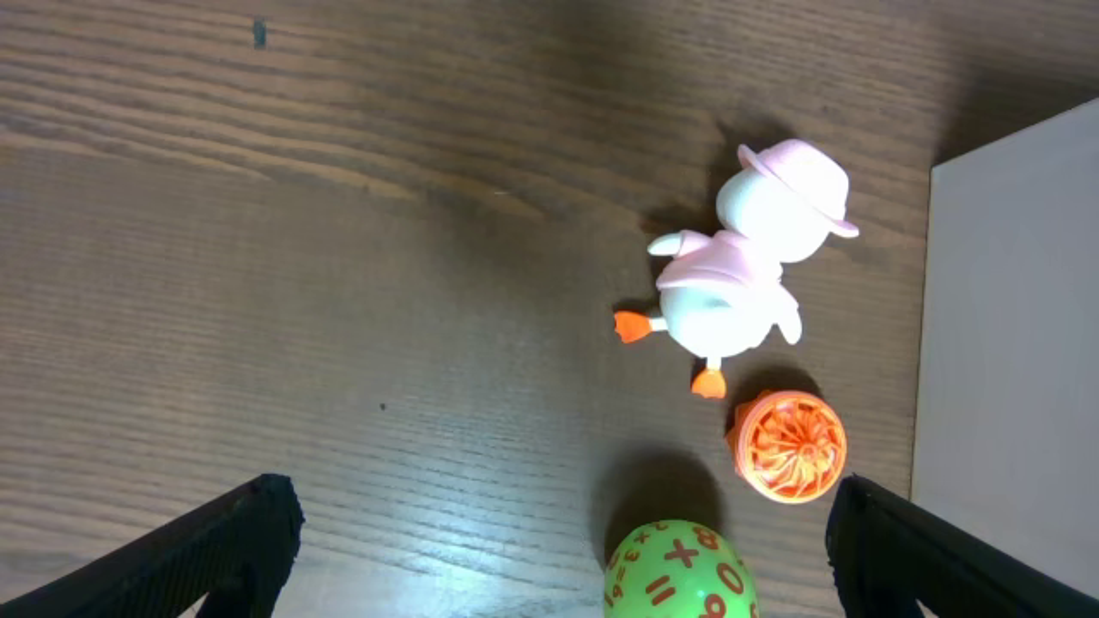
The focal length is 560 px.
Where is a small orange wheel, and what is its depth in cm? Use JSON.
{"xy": [787, 438], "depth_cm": 25.7}
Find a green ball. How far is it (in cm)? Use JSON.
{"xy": [677, 572], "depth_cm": 22.0}
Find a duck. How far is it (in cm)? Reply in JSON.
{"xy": [727, 299], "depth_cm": 23.4}
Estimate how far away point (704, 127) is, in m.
0.29
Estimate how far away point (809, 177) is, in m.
0.24
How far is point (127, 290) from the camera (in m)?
0.27
